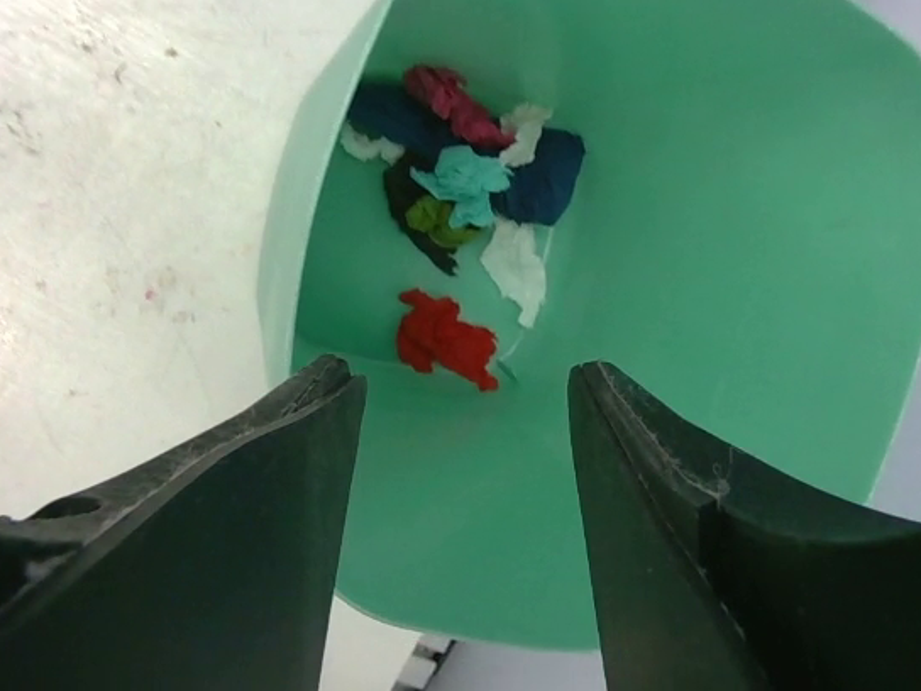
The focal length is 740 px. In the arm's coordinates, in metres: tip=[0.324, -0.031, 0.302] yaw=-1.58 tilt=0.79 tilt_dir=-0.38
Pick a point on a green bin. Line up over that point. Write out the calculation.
Green bin: pixel (744, 241)
Going straight down, the gripper lands at: (291, 243)
Error right in the image ≈ 0.178 m
Error up in the image ≈ 0.011 m
Image right, in the arm's axes = (cos(yaw), sin(yaw)) = (cos(-1.58), sin(-1.58)) = (-0.009, -1.000)
Image up, in the arm's axes = (-sin(yaw), cos(yaw)) = (1.000, -0.009)
Move = error right × image right + error up × image up = 0.178 × (-0.009, -1.000) + 0.011 × (1.000, -0.009) = (0.009, -0.178) m
New position = tip + move = (0.324, -0.031) + (0.009, -0.178) = (0.333, -0.209) m
Length of the move = √(0.009² + (-0.178)²) = 0.178 m
Lined up already (within 0.02 m)? 0.178 ≥ 0.02, so no
